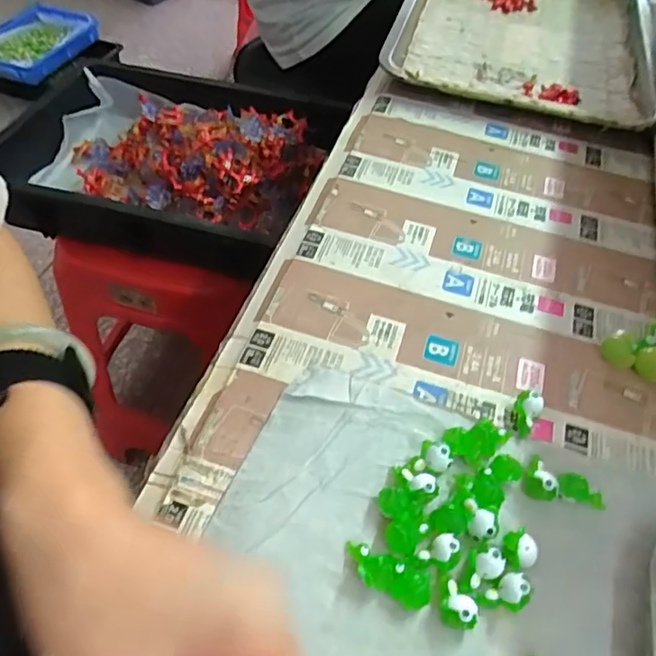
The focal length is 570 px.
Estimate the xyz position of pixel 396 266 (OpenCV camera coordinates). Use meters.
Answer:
(0.048, -0.043, 0.392)

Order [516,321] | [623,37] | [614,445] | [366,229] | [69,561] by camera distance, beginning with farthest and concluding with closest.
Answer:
[623,37]
[366,229]
[516,321]
[614,445]
[69,561]

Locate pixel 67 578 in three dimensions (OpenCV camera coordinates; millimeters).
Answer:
(-74, 71, 163)

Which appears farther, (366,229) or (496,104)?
(496,104)

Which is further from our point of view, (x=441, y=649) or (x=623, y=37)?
(x=623, y=37)

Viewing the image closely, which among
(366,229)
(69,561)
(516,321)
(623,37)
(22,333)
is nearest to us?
(69,561)

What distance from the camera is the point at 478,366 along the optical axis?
0.346 metres

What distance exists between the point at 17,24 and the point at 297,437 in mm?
2545

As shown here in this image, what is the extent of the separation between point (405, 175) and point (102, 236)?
44.8 cm

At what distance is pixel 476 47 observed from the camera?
0.570m

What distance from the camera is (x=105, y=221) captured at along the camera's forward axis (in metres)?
0.700

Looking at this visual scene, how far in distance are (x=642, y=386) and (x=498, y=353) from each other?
8.6 centimetres

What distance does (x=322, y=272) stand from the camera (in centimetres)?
38.6

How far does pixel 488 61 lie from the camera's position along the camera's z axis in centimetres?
56.2

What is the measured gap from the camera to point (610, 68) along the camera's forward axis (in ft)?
1.895

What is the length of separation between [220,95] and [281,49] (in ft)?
0.825

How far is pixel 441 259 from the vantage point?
0.399 metres

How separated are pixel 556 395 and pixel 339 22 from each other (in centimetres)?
84.1

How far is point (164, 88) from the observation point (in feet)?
2.885

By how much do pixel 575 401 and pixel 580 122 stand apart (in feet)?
0.931

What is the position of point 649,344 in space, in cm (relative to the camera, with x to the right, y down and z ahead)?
(19.8, 1.0, 34.8)

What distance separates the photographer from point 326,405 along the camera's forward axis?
0.321 metres

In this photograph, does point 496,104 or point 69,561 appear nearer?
point 69,561
